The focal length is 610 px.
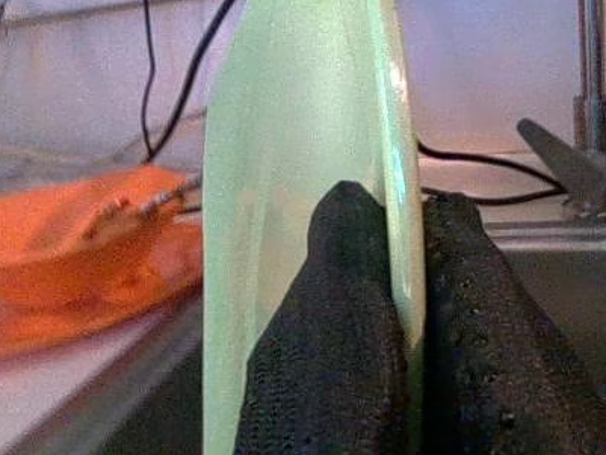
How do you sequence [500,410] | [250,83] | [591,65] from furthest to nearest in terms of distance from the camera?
[591,65] > [250,83] > [500,410]

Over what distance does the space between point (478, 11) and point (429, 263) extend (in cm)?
41.1

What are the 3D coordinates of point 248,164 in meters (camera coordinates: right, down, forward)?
(-0.019, -0.023, 0.214)

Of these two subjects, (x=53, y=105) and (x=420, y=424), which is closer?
(x=420, y=424)

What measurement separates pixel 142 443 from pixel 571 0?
39.1 centimetres

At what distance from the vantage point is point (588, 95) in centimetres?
38.5

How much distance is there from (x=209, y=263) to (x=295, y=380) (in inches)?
7.88

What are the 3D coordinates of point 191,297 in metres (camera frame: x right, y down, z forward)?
(-0.070, 0.043, 0.399)

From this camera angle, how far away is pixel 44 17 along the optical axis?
0.572 meters

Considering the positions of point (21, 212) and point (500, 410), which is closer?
point (500, 410)

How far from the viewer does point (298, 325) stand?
67 mm

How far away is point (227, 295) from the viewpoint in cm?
24.3

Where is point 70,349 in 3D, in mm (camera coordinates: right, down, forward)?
(-132, 69, 363)

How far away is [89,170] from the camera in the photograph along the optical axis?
59.4 centimetres

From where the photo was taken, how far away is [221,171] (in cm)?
24.0

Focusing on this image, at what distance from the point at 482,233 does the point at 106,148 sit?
1.848 feet

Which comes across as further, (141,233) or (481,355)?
(141,233)

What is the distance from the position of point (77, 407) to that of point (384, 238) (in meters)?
0.269

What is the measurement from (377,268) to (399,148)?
1.5cm

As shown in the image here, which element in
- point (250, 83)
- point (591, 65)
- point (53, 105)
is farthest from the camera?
point (53, 105)

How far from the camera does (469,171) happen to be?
0.465 m

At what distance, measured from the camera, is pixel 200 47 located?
0.455 metres

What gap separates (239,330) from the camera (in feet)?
0.759
